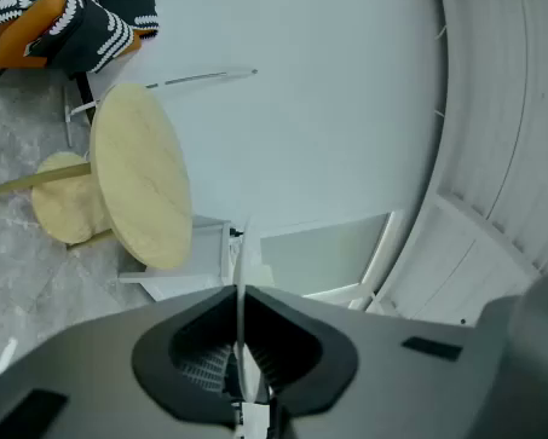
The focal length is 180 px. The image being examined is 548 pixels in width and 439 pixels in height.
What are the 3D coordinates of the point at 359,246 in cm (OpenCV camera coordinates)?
(101.5, 32.2, 212.9)

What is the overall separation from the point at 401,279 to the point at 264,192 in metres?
2.23

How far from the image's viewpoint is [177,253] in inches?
20.61

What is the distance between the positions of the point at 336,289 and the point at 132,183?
2900 millimetres

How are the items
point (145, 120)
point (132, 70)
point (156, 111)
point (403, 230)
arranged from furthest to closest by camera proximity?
1. point (403, 230)
2. point (132, 70)
3. point (156, 111)
4. point (145, 120)

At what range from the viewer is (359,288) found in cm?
268.7

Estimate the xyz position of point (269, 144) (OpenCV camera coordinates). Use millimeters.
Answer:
(-21, -466, 1080)

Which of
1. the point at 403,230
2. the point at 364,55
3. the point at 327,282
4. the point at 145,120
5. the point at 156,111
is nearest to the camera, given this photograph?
the point at 145,120

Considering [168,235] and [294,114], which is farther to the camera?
[294,114]

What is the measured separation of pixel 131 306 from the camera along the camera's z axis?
1.02m

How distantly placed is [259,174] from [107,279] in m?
1.22

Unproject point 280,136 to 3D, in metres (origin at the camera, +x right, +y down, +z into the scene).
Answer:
(0.049, -0.513, 1.062)

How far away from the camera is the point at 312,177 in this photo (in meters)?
1.29

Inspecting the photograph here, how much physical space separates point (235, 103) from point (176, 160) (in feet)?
1.75

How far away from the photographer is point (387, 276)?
96.01 inches

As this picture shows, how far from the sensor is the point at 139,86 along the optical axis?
345 mm

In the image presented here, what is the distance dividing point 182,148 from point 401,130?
5.178ft

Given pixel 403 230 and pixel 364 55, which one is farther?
pixel 403 230

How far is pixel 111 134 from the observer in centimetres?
24.5

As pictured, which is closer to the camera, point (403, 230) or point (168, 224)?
point (168, 224)

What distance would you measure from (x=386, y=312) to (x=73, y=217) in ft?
10.93

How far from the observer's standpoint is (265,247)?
1804mm

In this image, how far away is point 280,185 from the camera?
1.27 m
